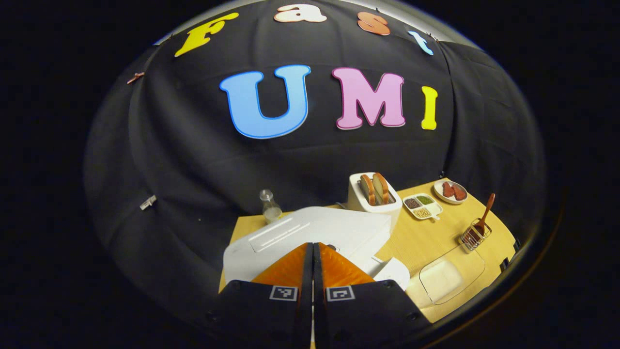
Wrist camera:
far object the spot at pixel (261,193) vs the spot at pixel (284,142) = The spot at pixel (284,142).
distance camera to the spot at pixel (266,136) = 51cm.
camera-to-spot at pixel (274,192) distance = 62cm.
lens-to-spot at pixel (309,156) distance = 58cm.
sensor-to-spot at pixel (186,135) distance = 42cm.
